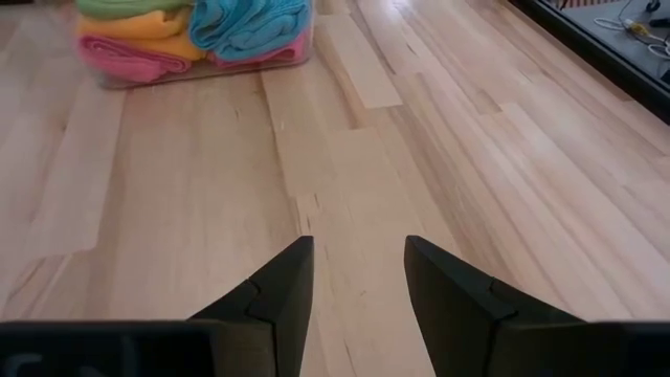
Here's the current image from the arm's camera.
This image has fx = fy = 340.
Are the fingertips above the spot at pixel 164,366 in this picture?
yep
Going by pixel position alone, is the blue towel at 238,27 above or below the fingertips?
above
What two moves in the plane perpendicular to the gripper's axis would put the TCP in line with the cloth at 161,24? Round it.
17 cm to the left; 9 cm up
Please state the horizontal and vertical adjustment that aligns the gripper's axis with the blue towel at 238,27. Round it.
11 cm to the left; 9 cm up
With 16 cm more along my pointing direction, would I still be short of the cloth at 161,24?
yep
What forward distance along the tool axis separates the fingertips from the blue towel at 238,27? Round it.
about 28 cm
